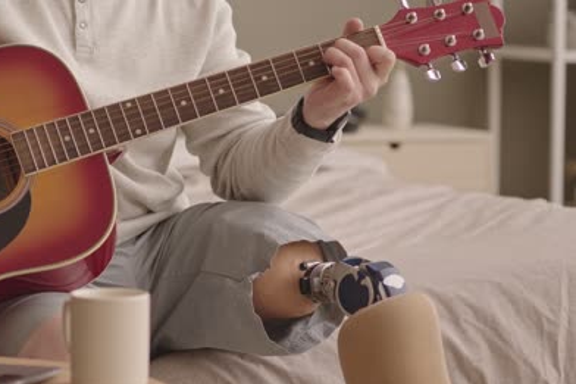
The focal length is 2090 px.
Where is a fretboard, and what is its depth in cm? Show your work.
Pixel: (171, 108)
Endpoints: (18, 155), (379, 43)
Size in the image = sqrt((379 - 18)^2 + (155 - 43)^2) = 378 px
Real size: about 47.6 cm
Depth = focal length * real size / size in the image = 2090 * 47.6 / 378 = 263.2 cm
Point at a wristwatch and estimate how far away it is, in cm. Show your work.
Pixel: (315, 131)
Endpoints: (293, 119), (341, 130)
Size in the image = sqrt((341 - 293)^2 + (130 - 119)^2) = 49 px
Real size: about 6.4 cm
Depth = focal length * real size / size in the image = 2090 * 6.4 / 49 = 273.0 cm
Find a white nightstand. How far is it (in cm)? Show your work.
Pixel: (431, 153)
Endpoints: (343, 137), (491, 165)
Size in the image = sqrt((491 - 343)^2 + (165 - 137)^2) = 151 px
Real size: about 34.8 cm
Depth = focal length * real size / size in the image = 2090 * 34.8 / 151 = 481.7 cm
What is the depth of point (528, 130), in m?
5.375
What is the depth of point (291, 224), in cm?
261.2
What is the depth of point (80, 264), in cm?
256.5
